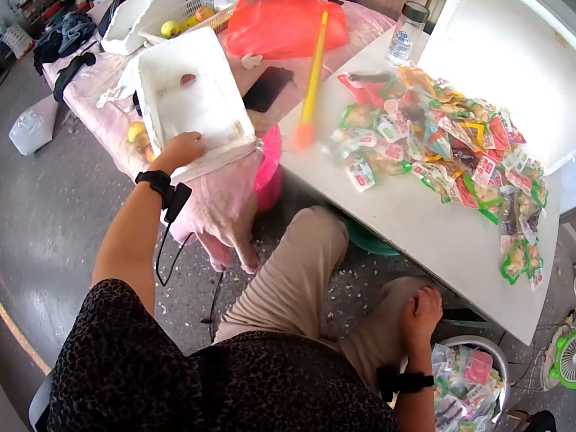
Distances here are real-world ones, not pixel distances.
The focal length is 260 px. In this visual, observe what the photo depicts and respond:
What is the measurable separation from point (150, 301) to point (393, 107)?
526 mm

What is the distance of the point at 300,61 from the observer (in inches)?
26.12

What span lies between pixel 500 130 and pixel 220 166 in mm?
708

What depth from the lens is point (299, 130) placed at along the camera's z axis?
0.515 metres

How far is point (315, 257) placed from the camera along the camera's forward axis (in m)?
0.479

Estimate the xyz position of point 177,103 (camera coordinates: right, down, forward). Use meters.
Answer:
(-0.288, -0.283, 0.587)

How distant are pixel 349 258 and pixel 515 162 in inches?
25.39

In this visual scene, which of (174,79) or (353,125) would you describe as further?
(174,79)

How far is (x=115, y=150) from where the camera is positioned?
59.3 centimetres

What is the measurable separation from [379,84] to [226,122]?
372 mm

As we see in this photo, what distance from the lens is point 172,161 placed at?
1.365 ft

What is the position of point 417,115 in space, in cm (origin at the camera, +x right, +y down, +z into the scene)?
(28.3, -21.9, 49.7)

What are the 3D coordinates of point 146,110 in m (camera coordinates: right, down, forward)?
(-0.316, -0.227, 0.482)

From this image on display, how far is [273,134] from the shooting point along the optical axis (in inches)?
20.38

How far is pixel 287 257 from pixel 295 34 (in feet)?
2.116

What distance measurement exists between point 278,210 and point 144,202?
572mm

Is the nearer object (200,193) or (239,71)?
(200,193)

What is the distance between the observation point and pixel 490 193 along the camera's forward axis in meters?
0.460

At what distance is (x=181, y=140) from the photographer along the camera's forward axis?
17.81 inches

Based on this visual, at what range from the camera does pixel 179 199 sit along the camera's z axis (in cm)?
43.1
